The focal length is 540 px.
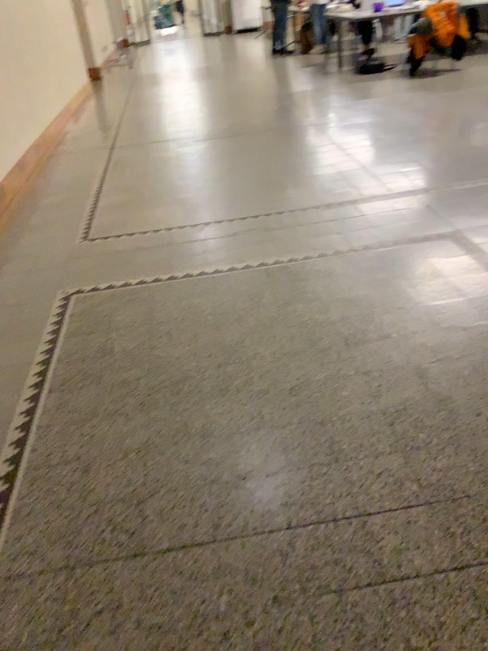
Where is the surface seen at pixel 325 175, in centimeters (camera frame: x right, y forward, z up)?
(63, 407, 108)

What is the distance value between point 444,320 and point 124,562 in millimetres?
1566

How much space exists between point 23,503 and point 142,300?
1239 mm

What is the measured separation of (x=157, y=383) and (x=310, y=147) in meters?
3.33

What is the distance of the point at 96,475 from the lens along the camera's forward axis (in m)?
1.72

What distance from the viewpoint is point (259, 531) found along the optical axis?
1.49m

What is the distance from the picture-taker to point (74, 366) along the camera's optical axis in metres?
2.26

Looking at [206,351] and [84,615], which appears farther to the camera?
[206,351]

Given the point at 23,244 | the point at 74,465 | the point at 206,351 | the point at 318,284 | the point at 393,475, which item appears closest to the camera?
the point at 393,475

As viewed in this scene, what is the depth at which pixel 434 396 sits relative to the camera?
188 cm

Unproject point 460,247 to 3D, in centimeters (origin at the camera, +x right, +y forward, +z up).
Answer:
(115, 284, 38)

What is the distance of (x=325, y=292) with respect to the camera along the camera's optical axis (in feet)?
8.44

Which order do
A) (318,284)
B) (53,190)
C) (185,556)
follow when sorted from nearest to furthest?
(185,556)
(318,284)
(53,190)

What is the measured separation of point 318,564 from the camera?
1.38 meters

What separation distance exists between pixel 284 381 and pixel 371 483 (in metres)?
0.56

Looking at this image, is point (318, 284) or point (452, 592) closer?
point (452, 592)

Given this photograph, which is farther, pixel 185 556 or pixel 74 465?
pixel 74 465

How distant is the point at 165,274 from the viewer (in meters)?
2.91

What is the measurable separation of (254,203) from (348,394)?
2097mm

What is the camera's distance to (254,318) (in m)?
2.44

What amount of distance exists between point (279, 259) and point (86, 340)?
1125 mm

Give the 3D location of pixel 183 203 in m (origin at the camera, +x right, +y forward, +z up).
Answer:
(-0.43, 3.87, 0.83)

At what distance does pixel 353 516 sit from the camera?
1.50m
